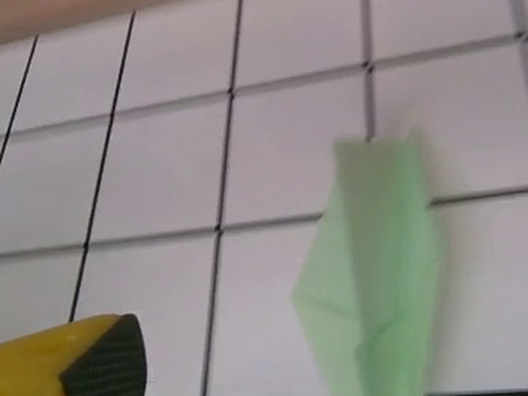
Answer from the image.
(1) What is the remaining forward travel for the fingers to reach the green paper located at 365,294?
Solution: 177 millimetres
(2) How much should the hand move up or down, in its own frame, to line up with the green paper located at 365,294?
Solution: down by 152 millimetres
